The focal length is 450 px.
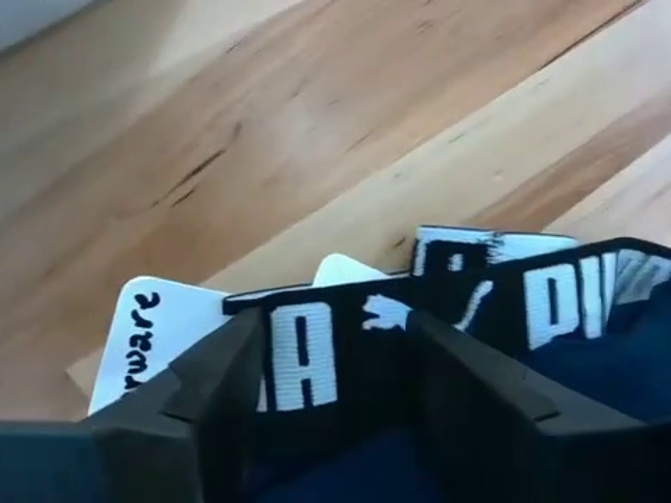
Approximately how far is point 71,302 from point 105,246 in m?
0.014

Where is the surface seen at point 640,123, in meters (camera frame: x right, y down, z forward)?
(0.100, -0.042, 0.157)

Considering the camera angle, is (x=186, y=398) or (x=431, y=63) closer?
(x=186, y=398)

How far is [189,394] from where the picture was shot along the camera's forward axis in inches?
2.48

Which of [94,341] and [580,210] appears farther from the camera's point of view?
[580,210]

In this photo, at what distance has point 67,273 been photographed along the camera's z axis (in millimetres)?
91

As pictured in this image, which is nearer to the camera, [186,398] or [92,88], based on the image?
[186,398]

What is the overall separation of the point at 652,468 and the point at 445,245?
74 millimetres

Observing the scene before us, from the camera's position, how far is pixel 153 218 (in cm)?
9.7

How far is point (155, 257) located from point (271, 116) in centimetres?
4.2

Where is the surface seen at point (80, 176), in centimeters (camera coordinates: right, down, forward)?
(-5.3, -1.5, 8.9)

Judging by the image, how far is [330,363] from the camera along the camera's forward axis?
10.3cm

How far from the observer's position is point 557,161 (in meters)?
0.144

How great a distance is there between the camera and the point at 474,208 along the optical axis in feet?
0.439

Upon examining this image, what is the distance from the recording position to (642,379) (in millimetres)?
127

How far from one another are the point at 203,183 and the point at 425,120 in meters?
0.061

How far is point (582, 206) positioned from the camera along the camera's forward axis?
0.500 ft

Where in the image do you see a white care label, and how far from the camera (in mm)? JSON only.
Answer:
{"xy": [147, 343], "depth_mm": 95}

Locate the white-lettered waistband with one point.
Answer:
[434, 315]
